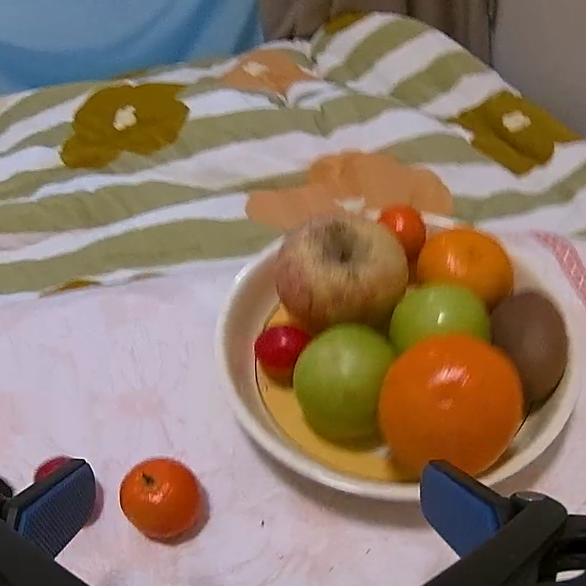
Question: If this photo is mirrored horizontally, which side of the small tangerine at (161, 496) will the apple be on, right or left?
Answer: Left.

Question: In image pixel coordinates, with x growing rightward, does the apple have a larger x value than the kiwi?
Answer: No.

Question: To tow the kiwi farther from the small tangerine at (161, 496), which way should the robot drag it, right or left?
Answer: Right.

